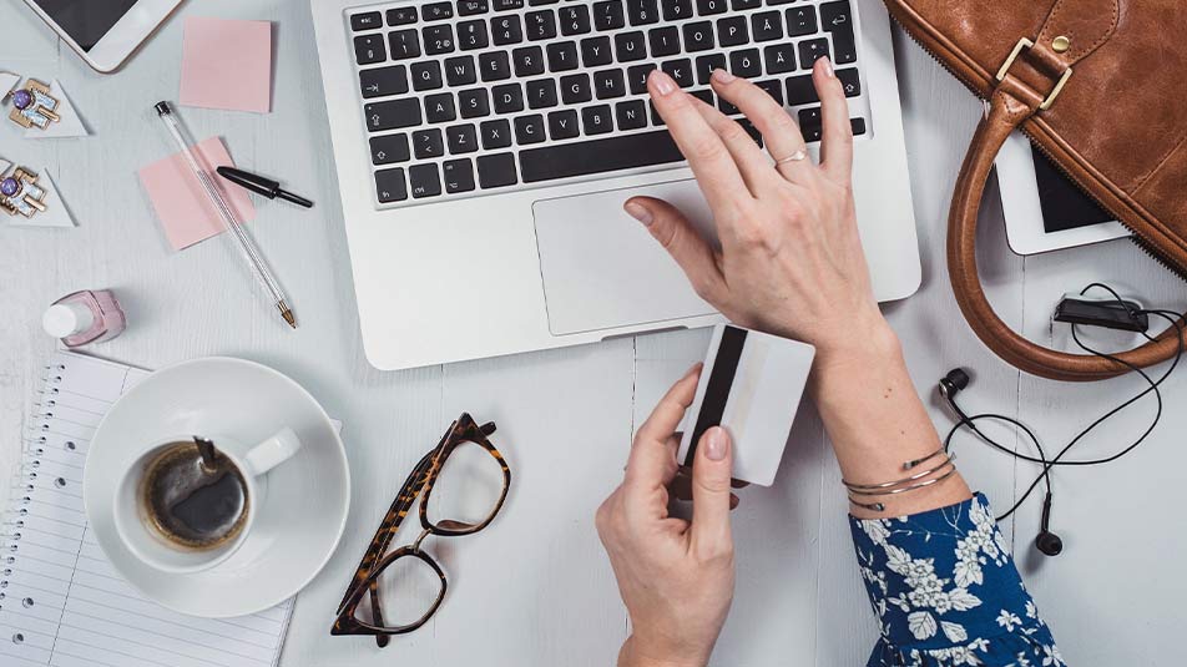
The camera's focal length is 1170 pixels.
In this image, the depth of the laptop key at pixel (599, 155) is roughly 0.634 meters.
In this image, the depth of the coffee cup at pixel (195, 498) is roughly 0.646 meters.
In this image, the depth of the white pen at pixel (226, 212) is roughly 0.673 meters.
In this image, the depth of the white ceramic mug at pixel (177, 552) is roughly 0.624 meters.
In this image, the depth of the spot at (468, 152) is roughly 0.632 meters.
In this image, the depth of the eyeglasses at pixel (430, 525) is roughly 0.663 meters.
